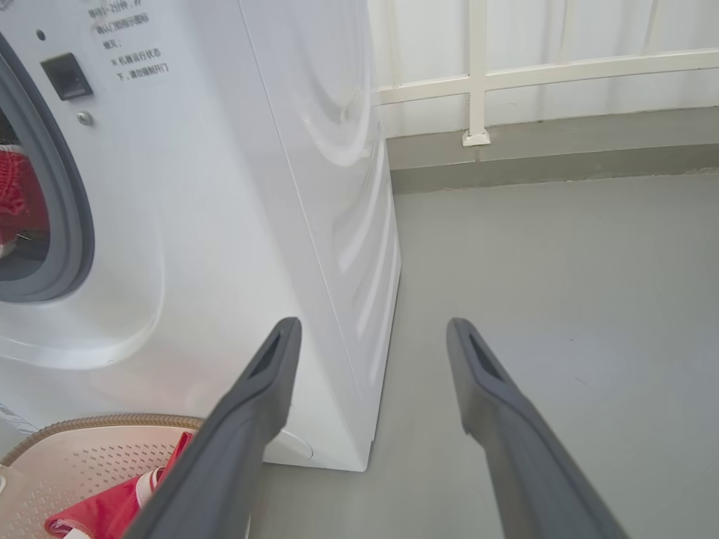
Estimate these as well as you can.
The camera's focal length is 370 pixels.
Input: Give me the range from the camera to the basket at (62, 463). In inches, please.
Output: 16.2
Input: the depth at pixel (449, 93), in inches?
Output: 32.5
Input: Which is the more faraway one, the white railing at (556, 68) or pixel (487, 508)?
Output: white railing at (556, 68)
Input: Tell me how far into the scene pixel (589, 182) sits, measured from the camera. In inches, please.
Output: 31.5
